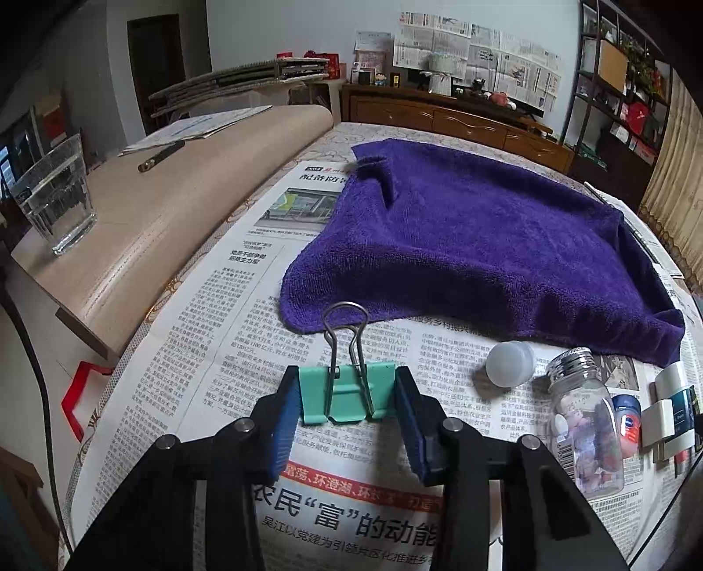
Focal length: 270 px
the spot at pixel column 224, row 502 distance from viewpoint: 5 cm
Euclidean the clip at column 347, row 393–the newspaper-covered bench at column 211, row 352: 8 cm
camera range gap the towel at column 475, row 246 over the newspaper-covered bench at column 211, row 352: 5 cm
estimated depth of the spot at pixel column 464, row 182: 26 cm
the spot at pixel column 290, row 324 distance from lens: 14 cm
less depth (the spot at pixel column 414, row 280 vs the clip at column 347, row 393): The clip at column 347, row 393
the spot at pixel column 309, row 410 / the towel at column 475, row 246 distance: 16 cm
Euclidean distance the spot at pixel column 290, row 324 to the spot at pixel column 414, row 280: 7 cm
